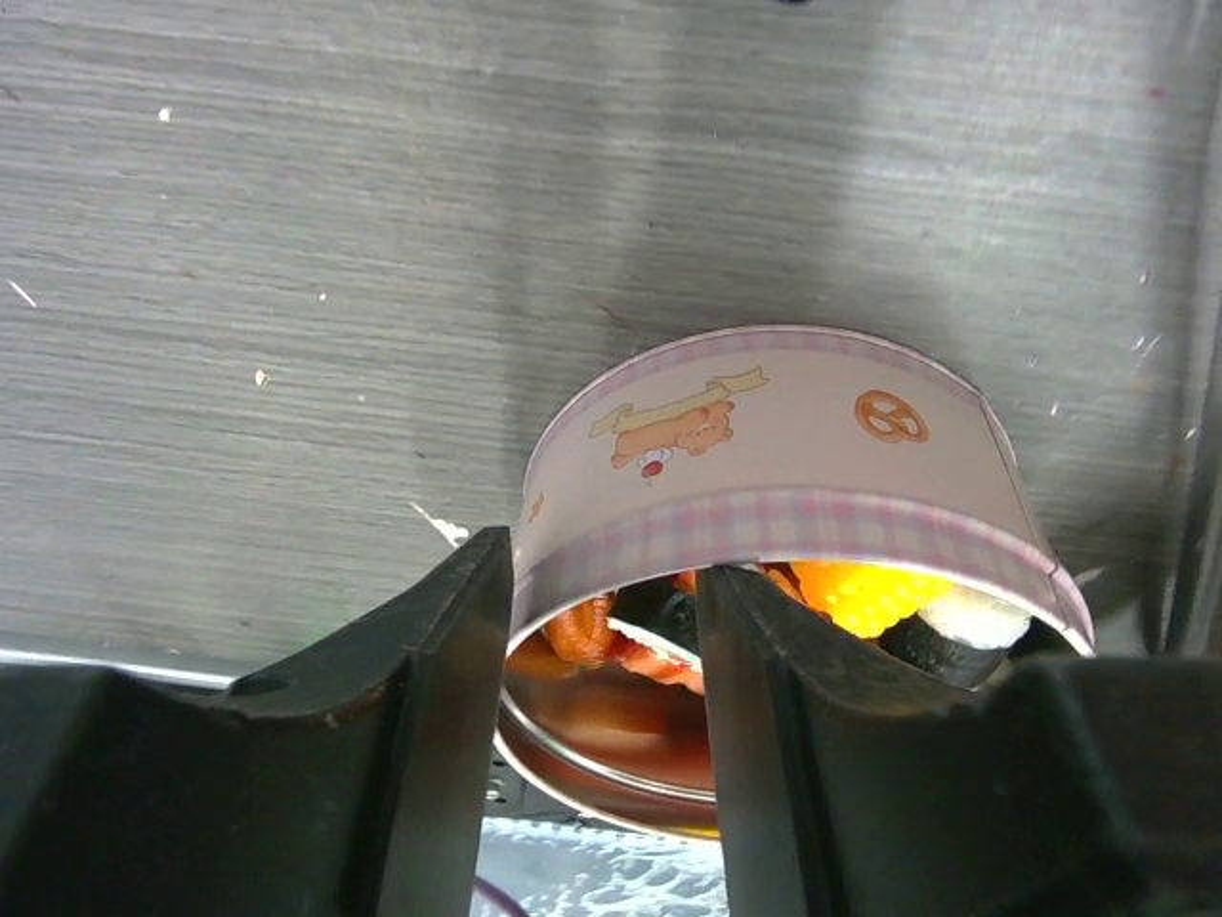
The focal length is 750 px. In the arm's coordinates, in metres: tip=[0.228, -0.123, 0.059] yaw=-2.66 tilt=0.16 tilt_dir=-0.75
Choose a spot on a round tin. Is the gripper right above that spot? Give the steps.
Round tin: pixel (791, 440)
Where the gripper would land: (600, 546)
Offset right in the image ≈ 0.034 m
Offset up in the image ≈ 0.023 m
Image right, in the arm's axes = (cos(yaw), sin(yaw)) = (cos(-2.66), sin(-2.66)) = (-0.886, -0.463)
Image up, in the arm's axes = (-sin(yaw), cos(yaw)) = (0.463, -0.886)
Move = offset right × image right + offset up × image up = 0.034 × (-0.886, -0.463) + 0.023 × (0.463, -0.886) = (-0.019, -0.036) m
Target = tip + move = (0.228, -0.123) + (-0.019, -0.036) = (0.209, -0.159) m
Length of the move = √((-0.019)² + (-0.036)²) = 0.041 m
Lined up (within 0.02 m)? 0.041 ≥ 0.02, so no
